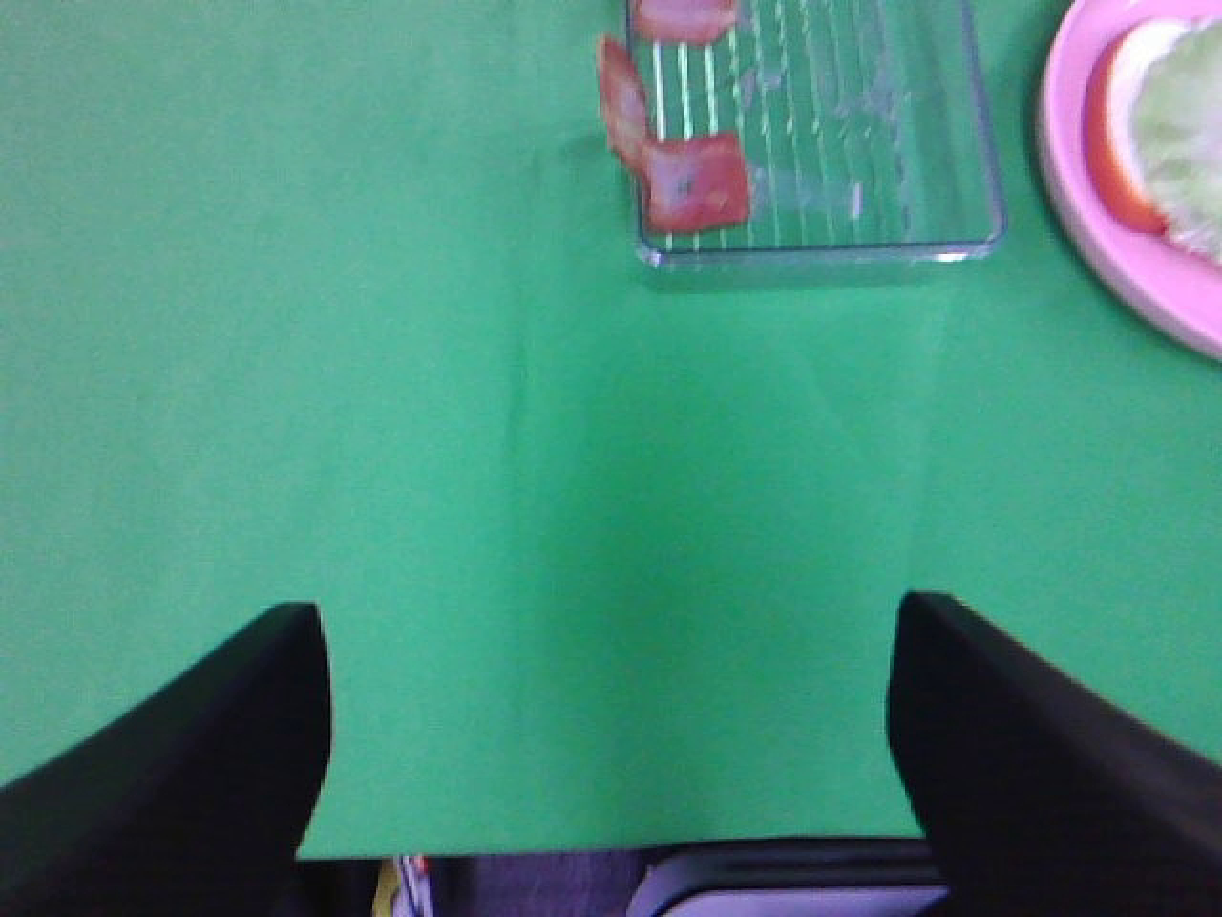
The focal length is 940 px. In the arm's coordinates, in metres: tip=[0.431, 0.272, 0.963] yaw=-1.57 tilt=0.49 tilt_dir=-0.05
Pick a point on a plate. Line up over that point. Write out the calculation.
Plate: pixel (1165, 281)
Where the gripper would land: (577, 578)
Error right in the picture ≈ 0.233 m
Error up in the picture ≈ 0.120 m
Picture right, in the arm's axes = (cos(yaw), sin(yaw)) = (cos(-1.57), sin(-1.57)) = (0.001, -1.000)
Picture up, in the arm's axes = (-sin(yaw), cos(yaw)) = (1.000, 0.001)
Move = error right * picture right + error up * picture up = 0.233 * (0.001, -1.000) + 0.120 * (1.000, 0.001) = (0.120, -0.233) m
Target = tip + move = (0.431, 0.272) + (0.120, -0.233) = (0.551, 0.039) m
Distance to move = sqrt(0.120^2 + (-0.233)^2) = 0.262 m
Already lined up (within 0.02 m)? 0.262 >= 0.02, so no
